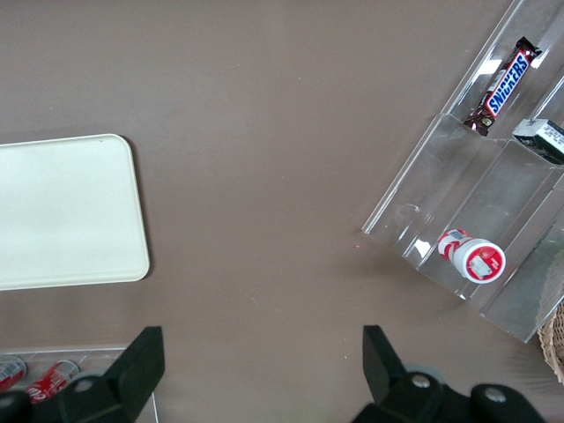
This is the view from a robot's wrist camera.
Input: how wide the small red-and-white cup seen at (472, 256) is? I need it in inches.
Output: 1.9 inches
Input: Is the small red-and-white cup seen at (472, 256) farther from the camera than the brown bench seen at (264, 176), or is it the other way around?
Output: The brown bench
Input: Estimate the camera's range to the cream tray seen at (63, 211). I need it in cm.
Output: 61.7 centimeters
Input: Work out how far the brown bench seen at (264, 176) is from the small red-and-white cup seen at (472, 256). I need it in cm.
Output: 33.1 centimeters
